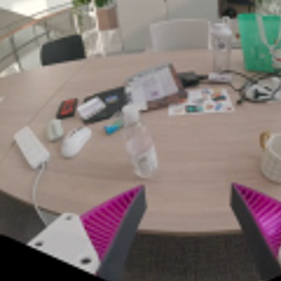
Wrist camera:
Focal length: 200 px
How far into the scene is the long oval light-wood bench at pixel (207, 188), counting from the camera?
Somewhere near 40.9 centimeters.
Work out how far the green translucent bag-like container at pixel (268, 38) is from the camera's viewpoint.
Approximately 61.9 centimeters.
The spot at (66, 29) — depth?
It's roughly 444.9 centimeters from the lens.
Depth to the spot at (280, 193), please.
The depth is 34.5 centimeters.
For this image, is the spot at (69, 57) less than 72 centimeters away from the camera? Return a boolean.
False
